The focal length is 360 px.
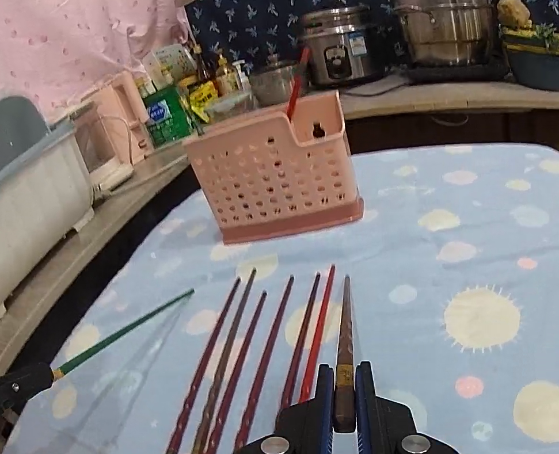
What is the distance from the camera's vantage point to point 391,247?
0.344 m

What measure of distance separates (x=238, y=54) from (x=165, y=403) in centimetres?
141.0

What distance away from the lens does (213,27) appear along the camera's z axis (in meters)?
1.311

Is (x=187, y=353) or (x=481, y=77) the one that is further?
(x=481, y=77)

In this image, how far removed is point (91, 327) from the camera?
42.2 cm

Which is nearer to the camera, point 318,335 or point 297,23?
point 318,335

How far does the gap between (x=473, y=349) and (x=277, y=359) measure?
0.153 metres

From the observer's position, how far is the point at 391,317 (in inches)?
10.54

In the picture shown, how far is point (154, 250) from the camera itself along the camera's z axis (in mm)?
541

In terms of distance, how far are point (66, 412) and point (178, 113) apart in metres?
0.842

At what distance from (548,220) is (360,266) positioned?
210mm

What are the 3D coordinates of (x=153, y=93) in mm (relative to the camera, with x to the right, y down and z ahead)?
(-362, -382, 917)

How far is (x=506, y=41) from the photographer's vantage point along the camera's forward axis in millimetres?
672

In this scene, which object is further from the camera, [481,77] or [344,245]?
[481,77]

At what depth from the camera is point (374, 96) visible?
32.66 inches

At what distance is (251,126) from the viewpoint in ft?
1.233

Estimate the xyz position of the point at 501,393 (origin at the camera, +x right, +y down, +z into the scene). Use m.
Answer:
(0.139, 0.103, 0.176)

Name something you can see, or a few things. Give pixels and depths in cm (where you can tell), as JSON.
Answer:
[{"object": "green chopstick", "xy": [125, 331]}, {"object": "dark brown chopstick", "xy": [345, 328]}, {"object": "rice cooker", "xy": [344, 45], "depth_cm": 95.1}, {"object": "pink perforated utensil holder", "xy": [278, 171], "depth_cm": 39.9}]
